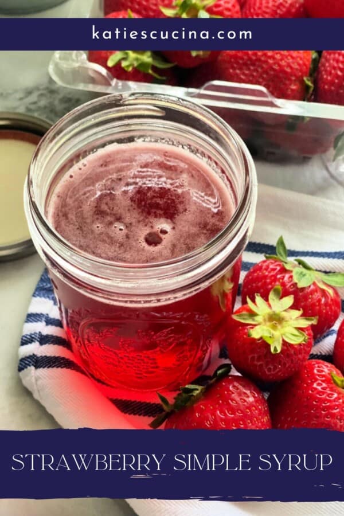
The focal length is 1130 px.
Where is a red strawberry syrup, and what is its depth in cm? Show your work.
Pixel: (143, 234)
Edge pixels: (136, 144), (150, 389)
Size in pixels = √((150 − 136)² + (389 − 144)²) = 245 px
Actual size ≈ 9.2 cm
Depth = focal length × actual size ÷ size in pixels = 1130 × 9.2 ÷ 245 = 42.4 cm
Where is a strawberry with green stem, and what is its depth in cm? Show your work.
Pixel: (217, 405)
Edge pixels: (151, 423), (266, 401)
Size in pixels = √((266 − 151)² + (423 − 401)²) = 117 px
Actual size ≈ 4.3 cm
Depth = focal length × actual size ÷ size in pixels = 1130 × 4.3 ÷ 117 = 41.5 cm
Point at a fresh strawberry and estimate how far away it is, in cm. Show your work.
Pixel: (260, 71)
Edge pixels: (196, 69), (308, 72)
Size in pixels = √((308 − 196)² + (72 − 69)²) = 112 px
Actual size ≈ 5.0 cm
Depth = focal length × actual size ÷ size in pixels = 1130 × 5.0 ÷ 112 = 50.4 cm
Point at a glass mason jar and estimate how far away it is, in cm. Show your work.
Pixel: (153, 294)
Edge pixels: (137, 93), (148, 389)
Size in pixels = √((148 − 137)² + (389 − 93)²) = 296 px
Actual size ≈ 11.1 cm
Depth = focal length × actual size ÷ size in pixels = 1130 × 11.1 ÷ 296 = 42.4 cm
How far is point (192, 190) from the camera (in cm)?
43.2
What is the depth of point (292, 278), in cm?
43.5
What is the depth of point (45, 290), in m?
0.48
